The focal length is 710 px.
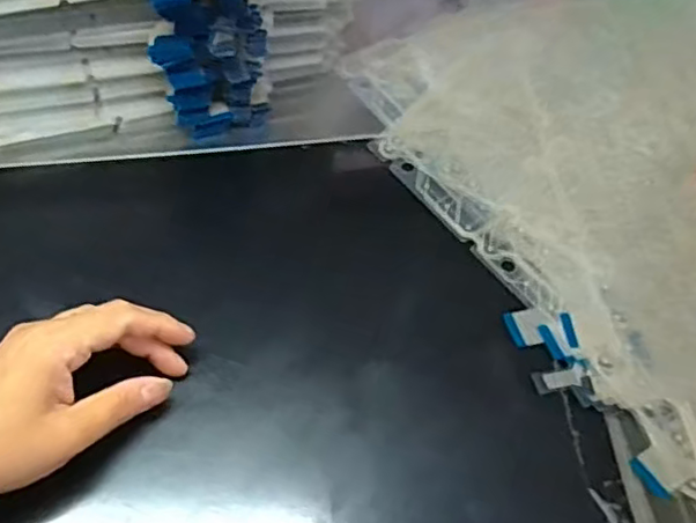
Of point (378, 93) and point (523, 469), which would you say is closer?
point (523, 469)

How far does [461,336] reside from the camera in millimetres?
412

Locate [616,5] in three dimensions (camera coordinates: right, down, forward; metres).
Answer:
(0.178, -0.179, 0.548)

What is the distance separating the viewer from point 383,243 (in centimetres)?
45.0

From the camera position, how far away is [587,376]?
40.9cm

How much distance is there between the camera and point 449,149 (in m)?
0.488

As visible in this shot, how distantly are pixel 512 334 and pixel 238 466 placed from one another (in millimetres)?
168

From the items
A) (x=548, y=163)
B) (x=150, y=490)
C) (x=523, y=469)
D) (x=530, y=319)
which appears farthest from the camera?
(x=548, y=163)

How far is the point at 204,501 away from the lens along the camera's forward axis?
34.0cm

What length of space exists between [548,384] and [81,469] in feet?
0.807

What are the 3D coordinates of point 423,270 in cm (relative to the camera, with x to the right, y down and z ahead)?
(3.9, 0.5, 43.4)

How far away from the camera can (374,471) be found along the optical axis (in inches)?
14.26

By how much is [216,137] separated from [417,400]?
8.72 inches

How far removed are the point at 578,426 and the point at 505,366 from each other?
0.145ft

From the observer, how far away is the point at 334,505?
35.0 cm

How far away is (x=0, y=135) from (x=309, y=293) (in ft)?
0.762

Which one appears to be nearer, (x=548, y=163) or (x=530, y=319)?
(x=530, y=319)

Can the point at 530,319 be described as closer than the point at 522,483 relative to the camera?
No

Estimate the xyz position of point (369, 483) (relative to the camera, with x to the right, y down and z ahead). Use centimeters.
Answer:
(0.7, 10.8, 35.9)

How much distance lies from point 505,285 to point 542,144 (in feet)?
0.359

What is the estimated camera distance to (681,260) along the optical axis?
1.481 feet

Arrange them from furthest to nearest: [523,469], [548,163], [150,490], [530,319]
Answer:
[548,163] → [530,319] → [523,469] → [150,490]

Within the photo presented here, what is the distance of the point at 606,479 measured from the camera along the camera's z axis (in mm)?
381
